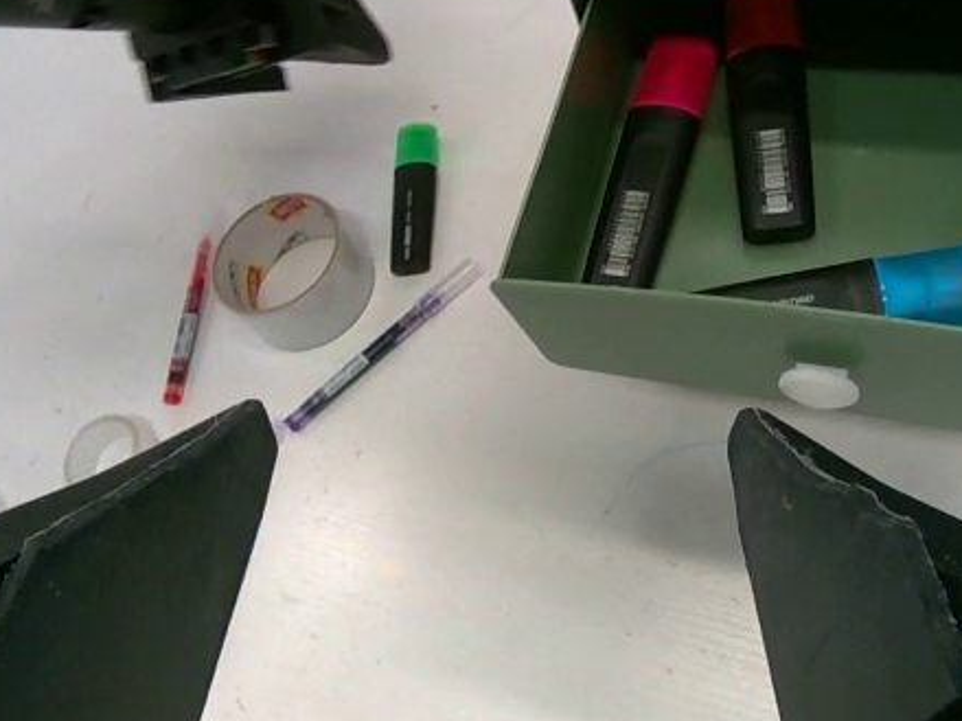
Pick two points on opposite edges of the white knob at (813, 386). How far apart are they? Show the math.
Actual size ≈ 2.1 cm
Edge pixels: (779, 386), (857, 386)
Size in pixels = 857 - 779 = 78 px
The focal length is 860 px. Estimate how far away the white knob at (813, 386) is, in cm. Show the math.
Depth = focal length · actual size / size in pixels = 860 · 2.1 / 78 = 23.2 cm
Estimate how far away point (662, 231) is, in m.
0.30
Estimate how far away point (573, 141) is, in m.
0.29
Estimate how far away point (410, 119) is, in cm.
57.9
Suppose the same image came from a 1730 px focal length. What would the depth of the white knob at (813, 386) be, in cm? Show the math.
Depth = focal length · actual size / size in pixels = 1730 · 2.1 / 78 = 46.6 cm
